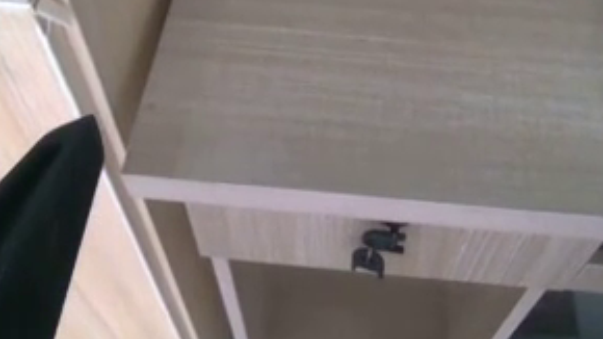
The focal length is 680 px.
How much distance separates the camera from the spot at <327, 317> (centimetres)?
97.8 cm

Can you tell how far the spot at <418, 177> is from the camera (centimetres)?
42.0 cm

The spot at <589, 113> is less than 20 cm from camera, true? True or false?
false

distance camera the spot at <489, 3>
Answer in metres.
0.503 m

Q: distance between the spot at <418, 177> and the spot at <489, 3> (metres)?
0.166 m

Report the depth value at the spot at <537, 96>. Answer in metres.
0.456 m

